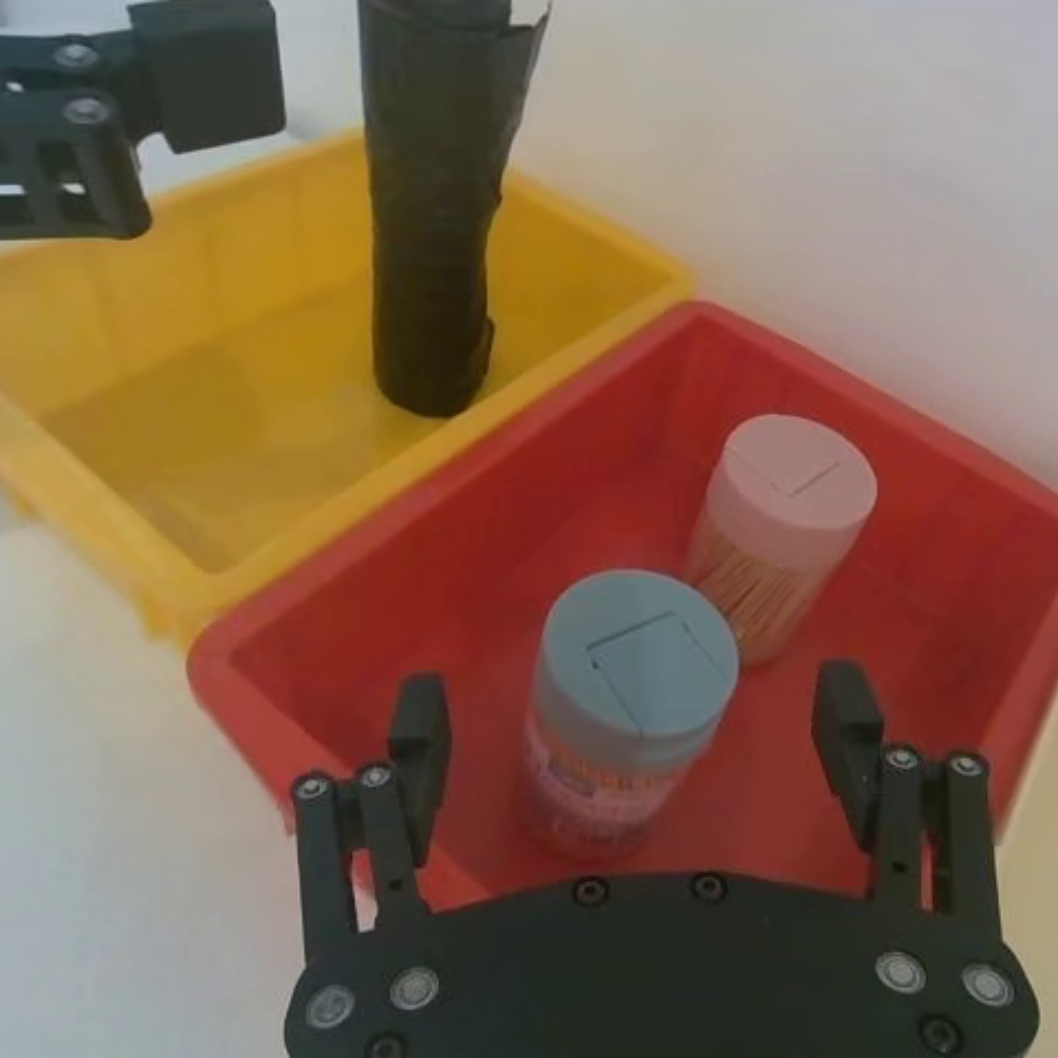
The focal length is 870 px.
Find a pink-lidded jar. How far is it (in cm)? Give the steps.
Pixel: (779, 516)
Edges: (707, 491), (830, 573)
Size in the image = sqrt((830 - 707)^2 + (573 - 491)^2) = 148 px
Actual size ≈ 4.6 cm
Distance from the camera = focal length * actual size / size in the image = 870 * 4.6 / 148 = 27.0 cm
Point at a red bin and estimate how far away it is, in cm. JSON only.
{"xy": [926, 554], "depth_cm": 33.1}
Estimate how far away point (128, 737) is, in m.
0.26
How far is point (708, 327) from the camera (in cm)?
34.0
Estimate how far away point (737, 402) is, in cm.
35.0
